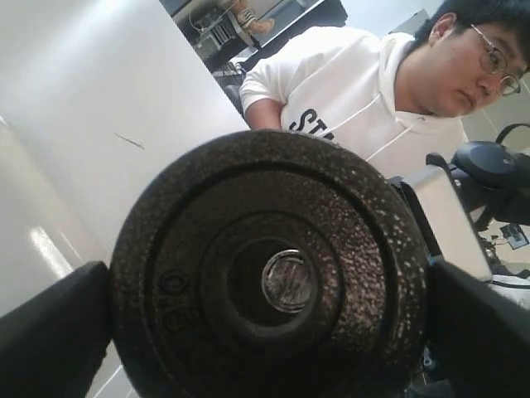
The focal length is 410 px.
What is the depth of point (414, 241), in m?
0.106
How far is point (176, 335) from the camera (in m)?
0.108
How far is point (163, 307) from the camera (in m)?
0.108
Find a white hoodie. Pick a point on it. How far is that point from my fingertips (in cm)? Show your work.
Where the fingertips would meet: pixel (269, 289), depth: about 12.0 cm
White hoodie: pixel (332, 76), depth: about 86.0 cm
Ahead = object depth - fingertip depth = 86.0 - 12.0 = 74.0 cm
Right of the fingertips: about 14.3 cm
Down from the fingertips: about -25.0 cm
Straight-line distance = sqrt(ahead^2 + right^2 + down^2) = sqrt(74.0^2 + 14.3^2 + (-25.0)^2) = 79.4 cm
